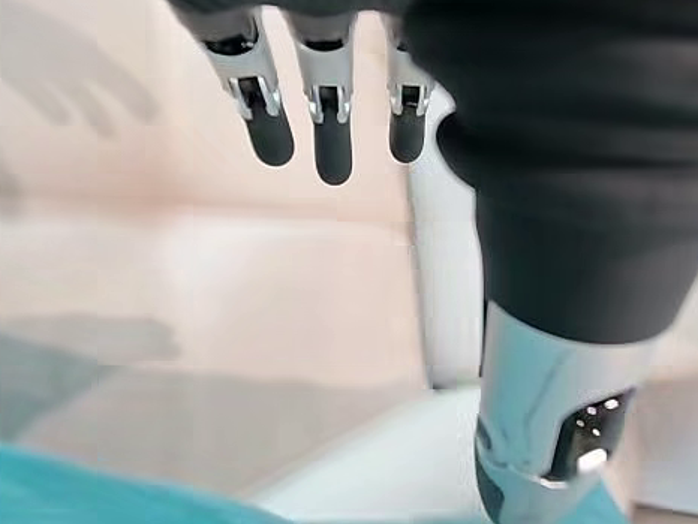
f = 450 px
What's the camera's distance to the surface at (345, 87)?
=> In camera coordinates, the surface at (345, 87) has a depth of 0.153 m.
Checking: how far is the surface at (345, 87) from the surface at (596, 382)?
=> Taking depth into account, the surface at (345, 87) and the surface at (596, 382) are 0.123 m apart.
Compare the depth of the surface at (502, 300) and the surface at (153, 387). Which is farther?
=> Comparing the surface at (502, 300) with the surface at (153, 387), the object at greater depth is the surface at (153, 387).
